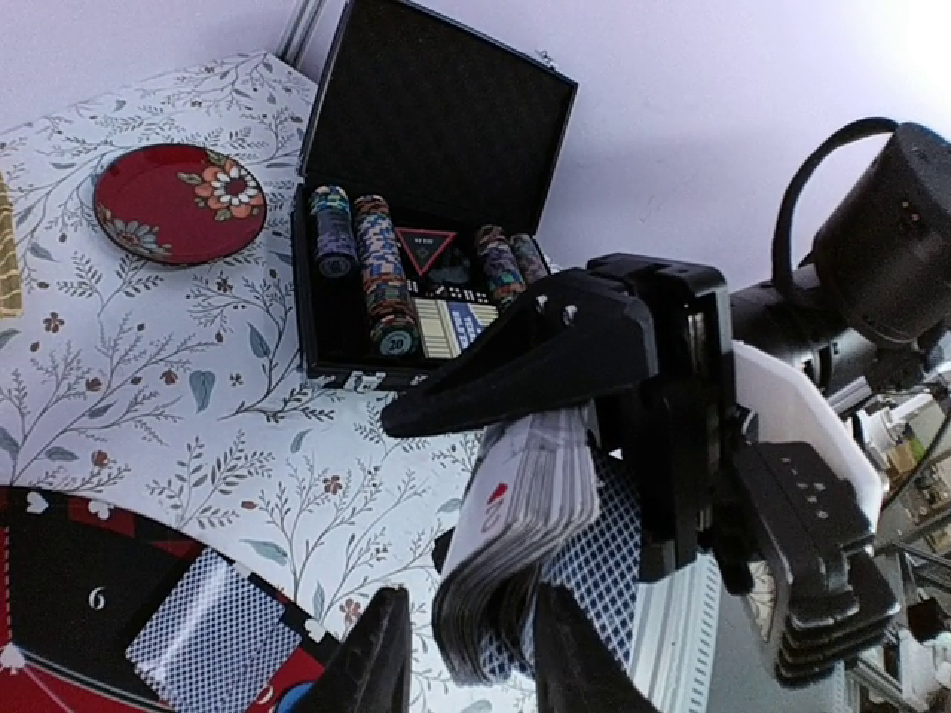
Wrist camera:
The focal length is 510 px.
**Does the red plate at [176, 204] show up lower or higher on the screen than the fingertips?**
Higher

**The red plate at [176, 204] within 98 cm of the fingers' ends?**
Yes

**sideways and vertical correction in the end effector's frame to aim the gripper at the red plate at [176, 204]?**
Left 26.0 cm; up 4.0 cm

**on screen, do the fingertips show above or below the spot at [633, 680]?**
Above

